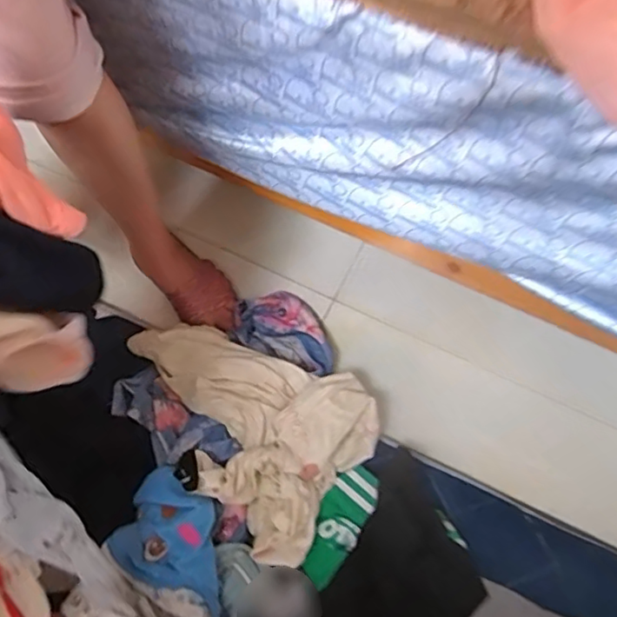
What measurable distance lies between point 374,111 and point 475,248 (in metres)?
0.172

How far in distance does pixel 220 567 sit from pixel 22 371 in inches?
14.42

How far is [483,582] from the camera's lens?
0.692 meters

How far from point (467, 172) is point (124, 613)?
53.4cm

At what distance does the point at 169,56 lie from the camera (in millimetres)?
587

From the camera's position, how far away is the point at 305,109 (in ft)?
1.768

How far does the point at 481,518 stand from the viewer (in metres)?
0.725

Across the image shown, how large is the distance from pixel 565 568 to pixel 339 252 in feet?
1.898

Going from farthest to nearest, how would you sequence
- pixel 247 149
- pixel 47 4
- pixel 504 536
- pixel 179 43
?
pixel 504 536
pixel 247 149
pixel 179 43
pixel 47 4

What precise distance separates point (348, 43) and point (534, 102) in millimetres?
147

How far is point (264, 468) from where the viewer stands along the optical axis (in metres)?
0.717

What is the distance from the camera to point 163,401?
0.773 m

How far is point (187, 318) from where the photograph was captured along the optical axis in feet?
2.701

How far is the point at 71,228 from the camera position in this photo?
428mm

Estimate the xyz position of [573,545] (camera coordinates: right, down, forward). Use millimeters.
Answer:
(322, 287, 725)

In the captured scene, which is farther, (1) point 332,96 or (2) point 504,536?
(2) point 504,536

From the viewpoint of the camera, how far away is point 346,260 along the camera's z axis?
1035mm

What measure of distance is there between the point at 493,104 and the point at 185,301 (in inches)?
20.01

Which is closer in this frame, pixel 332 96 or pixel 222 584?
pixel 332 96

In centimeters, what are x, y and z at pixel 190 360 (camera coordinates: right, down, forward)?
(-14.8, 6.5, 75.1)

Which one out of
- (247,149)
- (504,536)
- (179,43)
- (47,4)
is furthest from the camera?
(504,536)

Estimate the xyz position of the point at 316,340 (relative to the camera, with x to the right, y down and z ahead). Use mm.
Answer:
(11, 43, 806)
